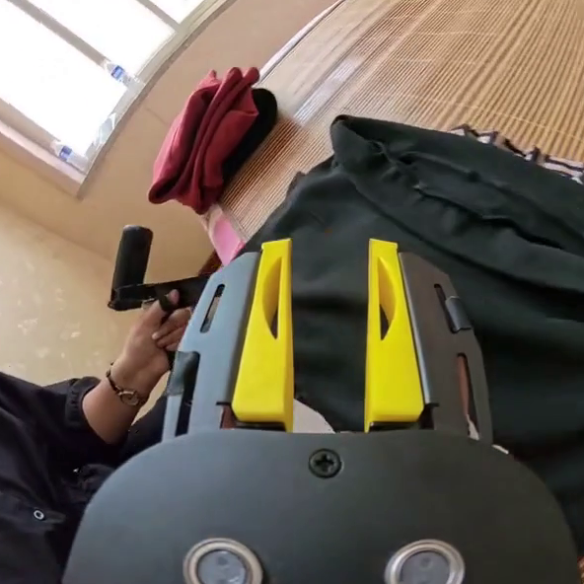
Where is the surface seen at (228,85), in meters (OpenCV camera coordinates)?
(-0.167, -0.484, 0.522)

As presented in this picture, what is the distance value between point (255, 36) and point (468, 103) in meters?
1.67

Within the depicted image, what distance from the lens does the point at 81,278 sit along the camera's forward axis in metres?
1.45

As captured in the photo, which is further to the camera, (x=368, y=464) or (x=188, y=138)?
(x=188, y=138)

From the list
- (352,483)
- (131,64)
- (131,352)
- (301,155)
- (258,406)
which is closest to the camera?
(352,483)

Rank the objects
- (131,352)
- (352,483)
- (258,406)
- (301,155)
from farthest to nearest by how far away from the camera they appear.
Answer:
1. (301,155)
2. (131,352)
3. (258,406)
4. (352,483)

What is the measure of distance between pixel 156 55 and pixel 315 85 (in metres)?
1.42

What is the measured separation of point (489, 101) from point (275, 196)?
16.69 inches

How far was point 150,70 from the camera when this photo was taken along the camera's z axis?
3.986 ft

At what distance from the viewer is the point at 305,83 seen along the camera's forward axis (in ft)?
2.07

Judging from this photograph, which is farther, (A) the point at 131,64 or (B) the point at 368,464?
(A) the point at 131,64

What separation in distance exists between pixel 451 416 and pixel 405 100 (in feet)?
1.67

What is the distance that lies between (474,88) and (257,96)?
20.12 inches

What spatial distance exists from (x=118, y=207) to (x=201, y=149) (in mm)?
1386

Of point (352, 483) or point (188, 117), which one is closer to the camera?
point (352, 483)

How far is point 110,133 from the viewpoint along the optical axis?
1.29 metres

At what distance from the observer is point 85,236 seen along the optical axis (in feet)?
5.17

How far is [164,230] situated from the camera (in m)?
1.78

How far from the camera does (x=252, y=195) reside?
0.58m

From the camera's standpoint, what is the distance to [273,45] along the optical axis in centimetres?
128.0

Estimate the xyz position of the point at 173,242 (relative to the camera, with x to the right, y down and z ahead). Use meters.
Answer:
(-0.870, -0.341, 1.859)

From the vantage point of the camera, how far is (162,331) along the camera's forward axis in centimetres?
35.8

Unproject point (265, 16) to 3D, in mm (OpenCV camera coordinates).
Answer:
(-223, -1701, 1142)
